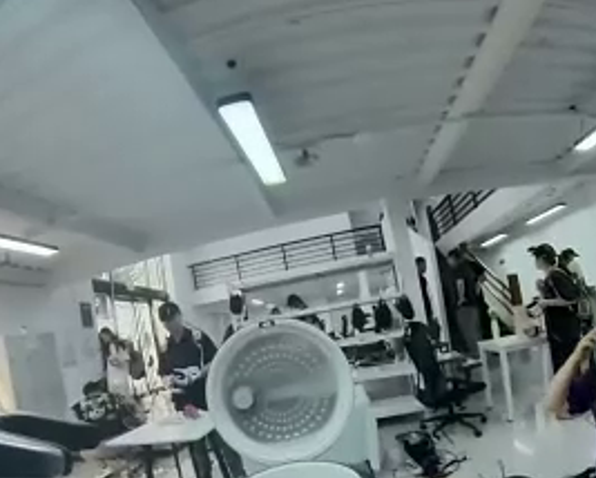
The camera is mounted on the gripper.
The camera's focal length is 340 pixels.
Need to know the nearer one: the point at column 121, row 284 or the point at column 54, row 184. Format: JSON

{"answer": "point at column 54, row 184"}

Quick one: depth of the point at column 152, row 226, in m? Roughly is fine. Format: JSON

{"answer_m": 4.0}

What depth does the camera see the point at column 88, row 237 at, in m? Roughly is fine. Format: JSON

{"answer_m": 3.5}

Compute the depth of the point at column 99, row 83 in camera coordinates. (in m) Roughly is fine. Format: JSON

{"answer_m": 1.9}

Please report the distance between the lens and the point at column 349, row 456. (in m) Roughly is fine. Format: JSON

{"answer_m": 2.0}

